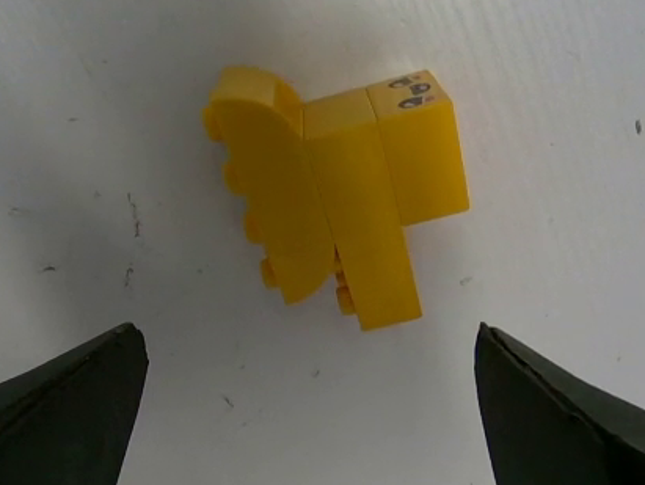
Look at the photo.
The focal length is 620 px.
- dist pixel (124, 29) to pixel (568, 366) in m? Roughly is fine.
- My estimate is 0.20 m.
- Would pixel (154, 303) be more than 0.1 m from the camera in this shot?
- yes
- Judging by depth only, is pixel (154, 352) nearer to the viewer than pixel (71, 463)?
- no
- Does the camera see pixel (124, 29) from a shorter distance than pixel (510, 303)?
- yes
- how far apart pixel (154, 352) and pixel (553, 105)
In m, please. Roughly is fine.
- About 0.16 m.
- Pixel (568, 366) vs pixel (553, 105), which is nearer the lens?
- Pretty sure it's pixel (553, 105).
- How far is pixel (71, 463) from pixel (154, 303) in m? Roughly is fine.
- Estimated: 0.11 m.
